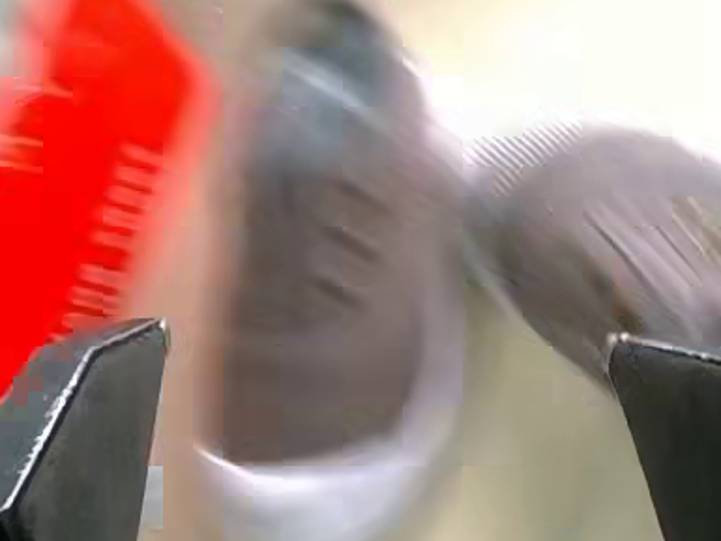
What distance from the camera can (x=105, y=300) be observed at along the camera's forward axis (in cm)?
24.8

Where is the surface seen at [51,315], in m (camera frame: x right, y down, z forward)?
(-0.098, 0.014, 0.230)

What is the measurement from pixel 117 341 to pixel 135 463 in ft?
0.05

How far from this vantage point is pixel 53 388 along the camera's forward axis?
0.07 m

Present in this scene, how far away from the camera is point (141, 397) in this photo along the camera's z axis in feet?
0.29

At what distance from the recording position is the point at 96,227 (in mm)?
245

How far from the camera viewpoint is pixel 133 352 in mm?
85

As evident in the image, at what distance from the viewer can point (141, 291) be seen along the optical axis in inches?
10.34

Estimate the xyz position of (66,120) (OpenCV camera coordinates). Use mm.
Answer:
(-92, -47, 230)

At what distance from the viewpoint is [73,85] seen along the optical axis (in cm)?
23.1

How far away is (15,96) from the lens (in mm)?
214

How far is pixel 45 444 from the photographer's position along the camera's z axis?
6.2 centimetres

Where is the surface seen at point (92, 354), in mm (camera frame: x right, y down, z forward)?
(-28, 9, 76)
